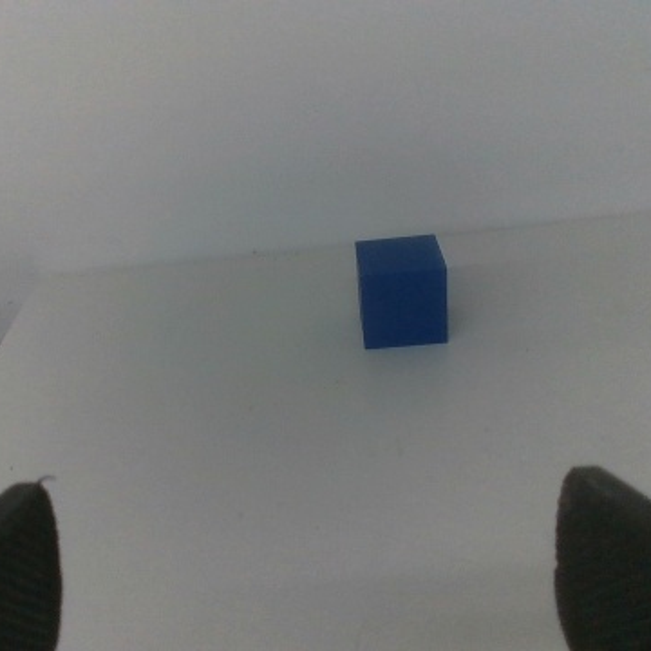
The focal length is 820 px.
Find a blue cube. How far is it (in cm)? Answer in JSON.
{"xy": [402, 288], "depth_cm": 48.8}
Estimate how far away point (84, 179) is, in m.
0.629
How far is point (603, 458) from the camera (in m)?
0.403
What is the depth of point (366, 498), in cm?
40.0
